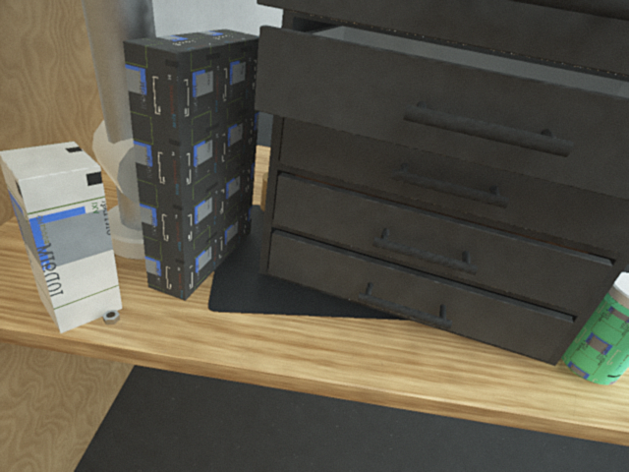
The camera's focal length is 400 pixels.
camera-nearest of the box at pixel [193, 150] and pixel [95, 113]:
box at pixel [193, 150]
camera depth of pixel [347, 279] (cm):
54
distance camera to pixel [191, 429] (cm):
106
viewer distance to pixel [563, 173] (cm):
31
